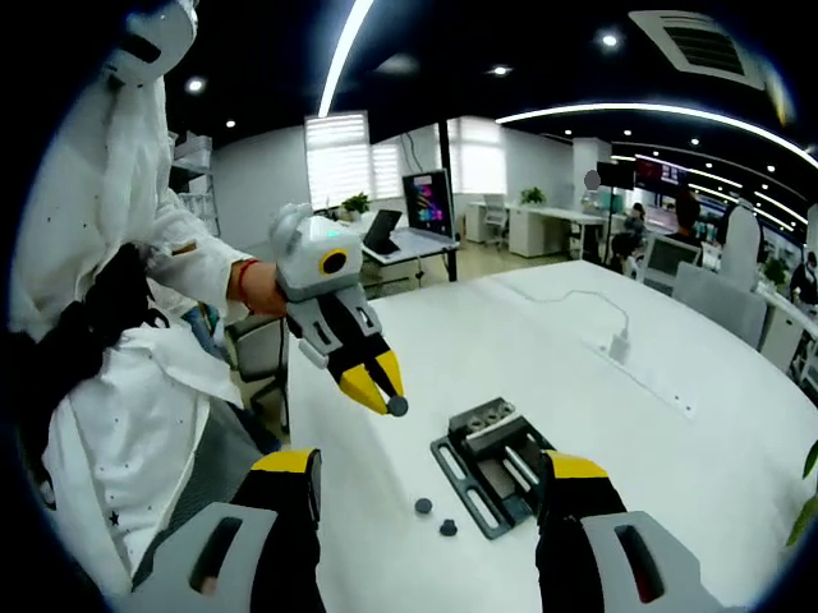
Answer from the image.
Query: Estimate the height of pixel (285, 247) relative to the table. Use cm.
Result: around 26.4 centimeters
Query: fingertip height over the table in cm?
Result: around 18.4 centimeters
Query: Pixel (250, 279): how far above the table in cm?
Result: around 23.3 centimeters
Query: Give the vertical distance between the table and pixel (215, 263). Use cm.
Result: around 25.7 centimeters
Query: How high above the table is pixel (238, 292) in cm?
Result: around 22.0 centimeters
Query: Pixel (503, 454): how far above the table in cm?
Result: around 2.9 centimeters
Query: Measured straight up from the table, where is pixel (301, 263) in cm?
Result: around 25.0 centimeters
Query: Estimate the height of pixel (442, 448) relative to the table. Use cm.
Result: around 0.0 centimeters
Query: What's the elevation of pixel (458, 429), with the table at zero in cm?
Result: around 4.2 centimeters
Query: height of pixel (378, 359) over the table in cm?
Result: around 15.9 centimeters
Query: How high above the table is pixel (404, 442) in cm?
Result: around 0.0 centimeters
